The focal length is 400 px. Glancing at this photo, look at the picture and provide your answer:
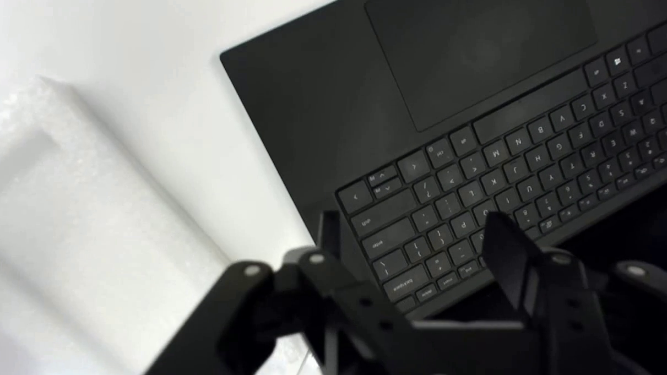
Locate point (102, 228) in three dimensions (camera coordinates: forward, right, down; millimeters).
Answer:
(241, -137, 24)

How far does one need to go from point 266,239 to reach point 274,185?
0.04 m

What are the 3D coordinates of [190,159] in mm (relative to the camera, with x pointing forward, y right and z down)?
(252, -88, -17)

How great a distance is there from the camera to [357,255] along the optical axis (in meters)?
0.28

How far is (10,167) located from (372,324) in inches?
9.37

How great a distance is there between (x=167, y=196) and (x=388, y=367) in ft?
0.69

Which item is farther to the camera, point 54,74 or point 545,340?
point 54,74

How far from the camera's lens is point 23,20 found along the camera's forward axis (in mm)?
223

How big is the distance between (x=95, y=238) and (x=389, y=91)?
0.20 m

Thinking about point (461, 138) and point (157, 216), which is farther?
point (461, 138)

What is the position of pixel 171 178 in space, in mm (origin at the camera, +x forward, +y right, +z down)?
(251, -101, -6)

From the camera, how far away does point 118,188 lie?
23.7cm

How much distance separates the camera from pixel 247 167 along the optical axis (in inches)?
10.22

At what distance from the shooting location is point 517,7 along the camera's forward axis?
0.27 meters

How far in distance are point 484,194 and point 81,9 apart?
0.911ft

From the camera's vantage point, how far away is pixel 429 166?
0.917ft

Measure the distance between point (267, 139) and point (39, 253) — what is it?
0.486 ft

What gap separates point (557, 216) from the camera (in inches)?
11.92

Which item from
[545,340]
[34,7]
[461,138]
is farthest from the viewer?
[461,138]

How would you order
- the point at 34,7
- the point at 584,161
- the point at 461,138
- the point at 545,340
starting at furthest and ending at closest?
1. the point at 584,161
2. the point at 461,138
3. the point at 34,7
4. the point at 545,340

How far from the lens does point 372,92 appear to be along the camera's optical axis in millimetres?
264

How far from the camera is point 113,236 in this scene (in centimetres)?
24.3
